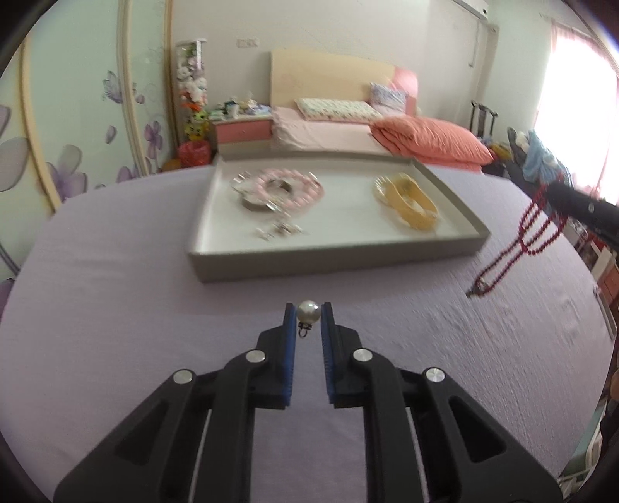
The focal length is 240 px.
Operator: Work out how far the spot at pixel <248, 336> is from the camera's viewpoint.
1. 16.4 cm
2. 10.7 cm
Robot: 1.
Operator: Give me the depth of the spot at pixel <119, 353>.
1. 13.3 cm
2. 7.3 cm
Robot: 1.
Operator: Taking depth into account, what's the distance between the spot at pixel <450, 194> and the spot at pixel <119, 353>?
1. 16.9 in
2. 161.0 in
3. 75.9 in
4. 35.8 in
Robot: 1.
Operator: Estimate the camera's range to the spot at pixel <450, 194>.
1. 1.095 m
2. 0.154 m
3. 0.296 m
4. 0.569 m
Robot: 3.
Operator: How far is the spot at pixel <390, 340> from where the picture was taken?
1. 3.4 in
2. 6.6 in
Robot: 2.
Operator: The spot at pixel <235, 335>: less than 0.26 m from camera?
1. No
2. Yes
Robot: 2.
